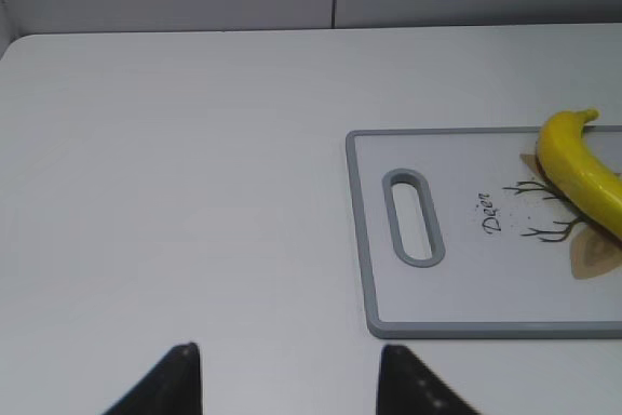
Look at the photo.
Prompt: side-to-side offset of the banana from fingertips
(Unit: cm)
Response: 23.7 cm to the right

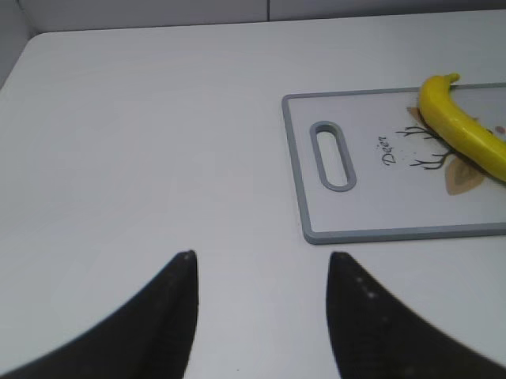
Prompt: side-to-side offset of the cutting board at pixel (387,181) from fingertips
(Unit: cm)
Response: 14.0 cm to the right

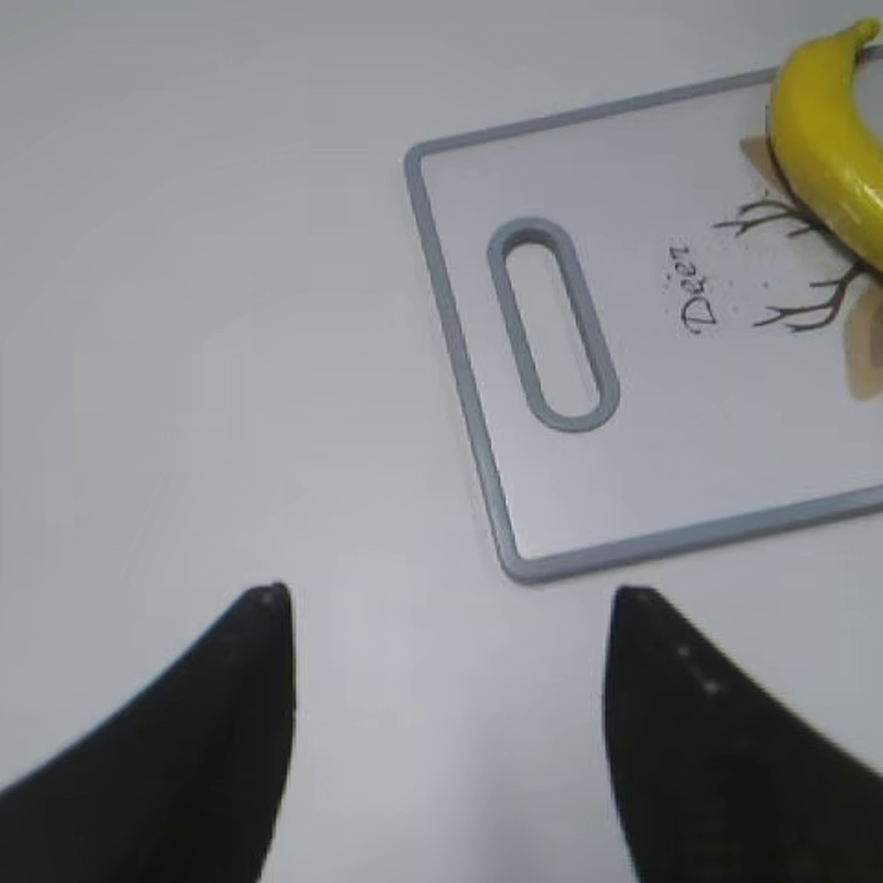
Prompt: side-to-side offset of the cutting board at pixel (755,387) from fingertips
(Unit: cm)
Response: 13.0 cm to the right

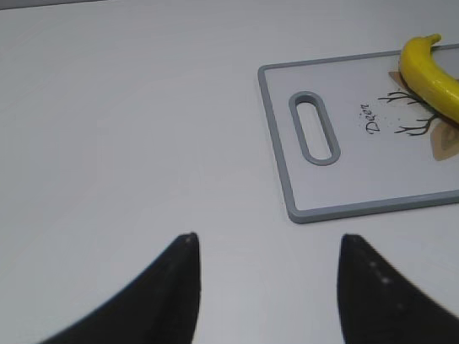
Prompt: side-to-side offset of the banana from fingertips
(Unit: cm)
Response: 19.5 cm to the right

